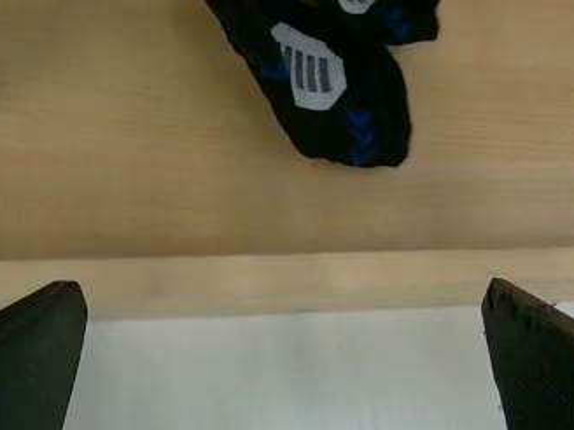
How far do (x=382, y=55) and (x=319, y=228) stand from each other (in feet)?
0.301

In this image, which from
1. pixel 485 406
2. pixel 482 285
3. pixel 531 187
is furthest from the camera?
pixel 531 187

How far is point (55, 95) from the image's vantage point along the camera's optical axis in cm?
32.2

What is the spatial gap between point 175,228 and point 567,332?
227mm

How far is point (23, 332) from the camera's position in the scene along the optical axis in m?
0.116

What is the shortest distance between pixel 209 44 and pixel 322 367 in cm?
17.2

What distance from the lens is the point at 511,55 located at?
0.400m

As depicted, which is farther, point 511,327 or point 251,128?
point 251,128

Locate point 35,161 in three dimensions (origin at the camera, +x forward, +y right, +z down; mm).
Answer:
(309, -115, -24)

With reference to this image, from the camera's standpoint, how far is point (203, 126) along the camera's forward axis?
1.102ft

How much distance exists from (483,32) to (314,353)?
216 mm

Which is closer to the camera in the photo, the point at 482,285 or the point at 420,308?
the point at 482,285

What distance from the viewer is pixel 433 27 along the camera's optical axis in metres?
0.355

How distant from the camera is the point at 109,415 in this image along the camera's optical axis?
28.7 cm

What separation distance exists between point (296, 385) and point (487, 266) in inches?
3.93

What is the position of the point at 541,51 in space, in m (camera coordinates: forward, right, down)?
(0.407, 0.151, -0.097)

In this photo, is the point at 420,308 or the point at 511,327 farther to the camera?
the point at 420,308

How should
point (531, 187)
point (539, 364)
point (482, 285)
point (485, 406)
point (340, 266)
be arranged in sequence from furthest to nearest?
point (531, 187)
point (485, 406)
point (482, 285)
point (340, 266)
point (539, 364)

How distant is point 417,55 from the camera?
1.254ft

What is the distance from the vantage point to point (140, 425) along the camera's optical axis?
11.36 inches

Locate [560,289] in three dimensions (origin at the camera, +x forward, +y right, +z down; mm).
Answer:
(327, 130, 35)

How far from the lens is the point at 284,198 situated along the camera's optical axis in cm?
33.5

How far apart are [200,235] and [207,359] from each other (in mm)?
57
